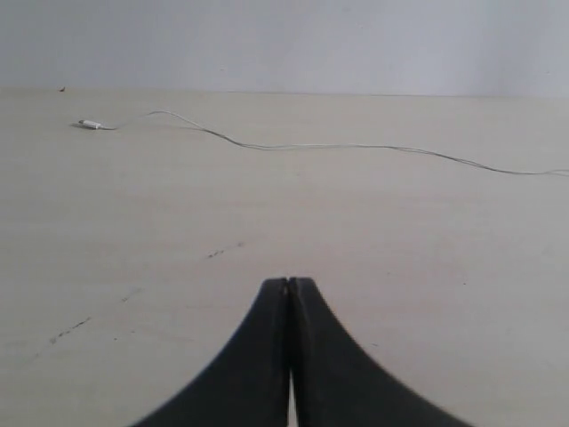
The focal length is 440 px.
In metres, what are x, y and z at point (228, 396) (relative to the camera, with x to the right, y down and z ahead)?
(-0.008, 0.030, 0.066)

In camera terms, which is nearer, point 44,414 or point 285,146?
point 44,414

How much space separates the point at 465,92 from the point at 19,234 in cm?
64.3

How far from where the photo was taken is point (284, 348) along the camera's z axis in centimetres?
8.8

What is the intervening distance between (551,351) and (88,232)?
38.4 centimetres

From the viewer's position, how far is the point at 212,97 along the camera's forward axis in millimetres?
657

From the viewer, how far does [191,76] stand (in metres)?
0.657

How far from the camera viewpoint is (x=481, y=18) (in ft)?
2.087

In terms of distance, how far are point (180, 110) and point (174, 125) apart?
0.145 ft

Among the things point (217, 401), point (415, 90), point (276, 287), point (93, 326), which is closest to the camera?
point (217, 401)

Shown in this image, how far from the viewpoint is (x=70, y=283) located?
34.8cm

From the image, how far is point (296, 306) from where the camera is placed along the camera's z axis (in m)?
0.098

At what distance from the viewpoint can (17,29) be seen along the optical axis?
23.45 inches

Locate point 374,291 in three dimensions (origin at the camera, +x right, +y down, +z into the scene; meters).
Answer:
(0.074, 0.079, 0.355)

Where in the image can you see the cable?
(92,124)

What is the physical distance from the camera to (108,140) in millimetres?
535

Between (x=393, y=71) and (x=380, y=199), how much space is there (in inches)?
11.65

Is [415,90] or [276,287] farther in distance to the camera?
[415,90]
